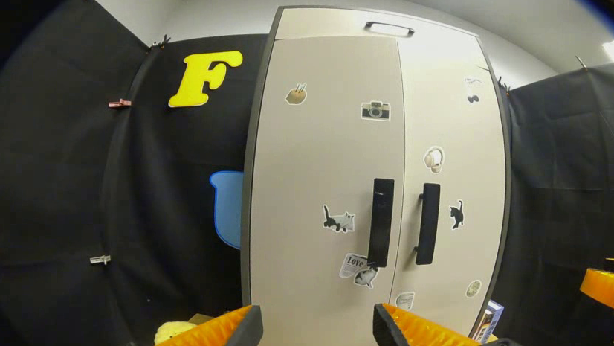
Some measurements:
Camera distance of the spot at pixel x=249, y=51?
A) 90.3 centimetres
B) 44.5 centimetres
A

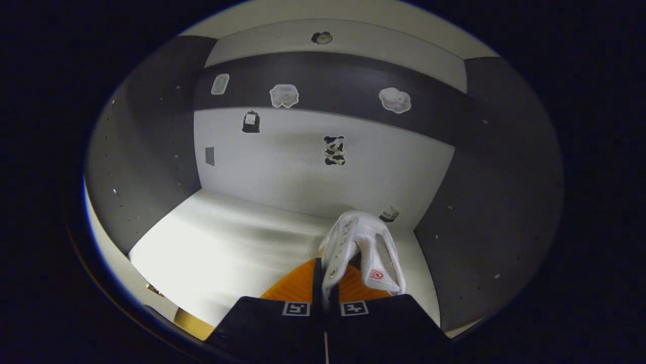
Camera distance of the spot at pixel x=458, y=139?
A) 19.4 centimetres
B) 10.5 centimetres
A

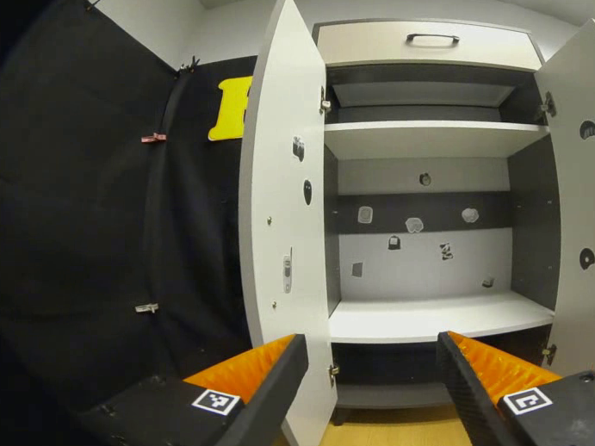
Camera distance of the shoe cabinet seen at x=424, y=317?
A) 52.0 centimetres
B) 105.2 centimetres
A

